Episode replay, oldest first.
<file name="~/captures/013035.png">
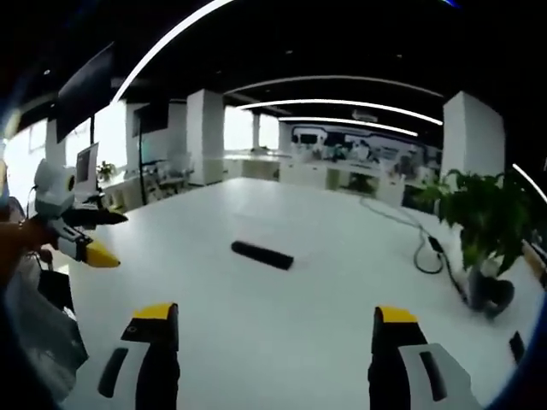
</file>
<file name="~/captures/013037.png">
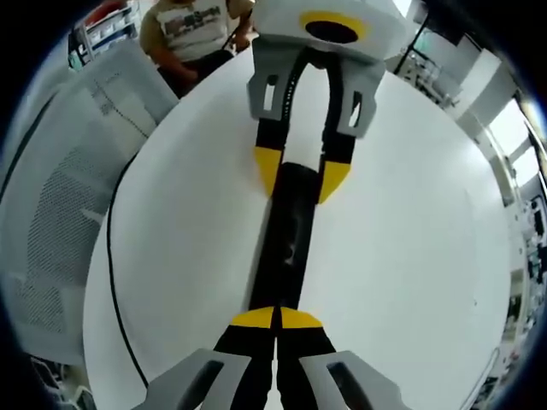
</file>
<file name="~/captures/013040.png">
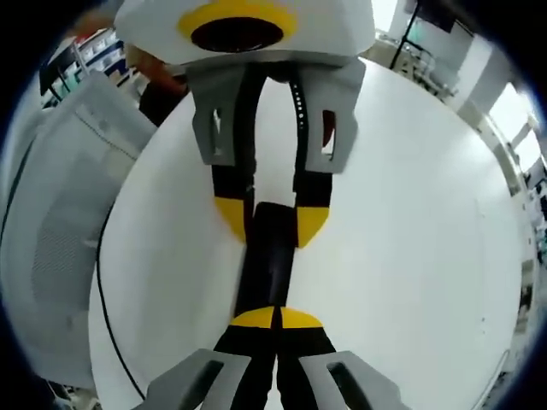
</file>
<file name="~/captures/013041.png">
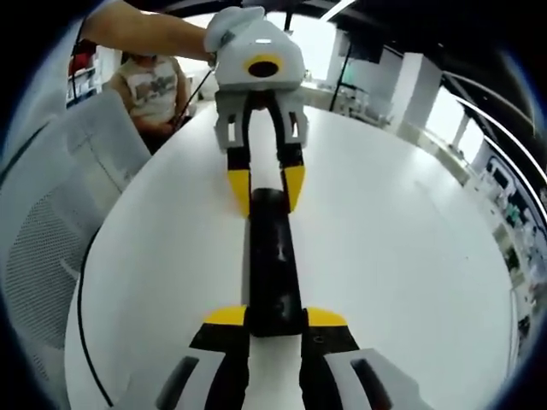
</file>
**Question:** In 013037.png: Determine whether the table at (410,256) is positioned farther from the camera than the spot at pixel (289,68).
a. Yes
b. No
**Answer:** a.

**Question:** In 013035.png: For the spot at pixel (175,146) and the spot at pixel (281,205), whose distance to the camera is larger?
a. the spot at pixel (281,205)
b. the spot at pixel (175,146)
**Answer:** b.

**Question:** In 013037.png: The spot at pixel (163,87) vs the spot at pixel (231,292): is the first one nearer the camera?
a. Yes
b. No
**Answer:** b.

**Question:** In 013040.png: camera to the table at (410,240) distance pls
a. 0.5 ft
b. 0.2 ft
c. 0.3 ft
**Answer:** a.

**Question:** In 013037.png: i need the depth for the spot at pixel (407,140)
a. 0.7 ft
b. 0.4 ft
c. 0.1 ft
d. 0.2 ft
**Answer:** a.

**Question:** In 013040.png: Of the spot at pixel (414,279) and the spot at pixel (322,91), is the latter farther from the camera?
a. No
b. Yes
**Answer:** a.

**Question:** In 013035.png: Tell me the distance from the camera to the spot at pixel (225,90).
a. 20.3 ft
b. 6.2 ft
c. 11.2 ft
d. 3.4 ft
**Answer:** c.

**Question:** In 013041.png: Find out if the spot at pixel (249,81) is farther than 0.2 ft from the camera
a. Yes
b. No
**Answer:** a.

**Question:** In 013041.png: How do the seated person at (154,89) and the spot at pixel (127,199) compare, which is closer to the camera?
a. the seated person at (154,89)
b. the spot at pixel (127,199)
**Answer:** b.

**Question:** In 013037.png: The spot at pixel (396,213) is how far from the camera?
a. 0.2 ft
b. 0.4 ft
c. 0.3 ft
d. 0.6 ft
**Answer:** d.

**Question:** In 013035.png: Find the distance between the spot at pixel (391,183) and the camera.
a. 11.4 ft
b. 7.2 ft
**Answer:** b.

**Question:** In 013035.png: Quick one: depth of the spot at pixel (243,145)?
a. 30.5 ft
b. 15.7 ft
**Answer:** b.

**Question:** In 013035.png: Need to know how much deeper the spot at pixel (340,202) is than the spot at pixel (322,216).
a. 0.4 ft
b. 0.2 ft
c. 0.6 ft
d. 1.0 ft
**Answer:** c.

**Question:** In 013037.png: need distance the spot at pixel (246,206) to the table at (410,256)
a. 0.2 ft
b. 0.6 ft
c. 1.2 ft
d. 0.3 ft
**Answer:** b.

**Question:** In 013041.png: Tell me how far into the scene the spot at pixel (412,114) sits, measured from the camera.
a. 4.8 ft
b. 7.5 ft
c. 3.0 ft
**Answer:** b.

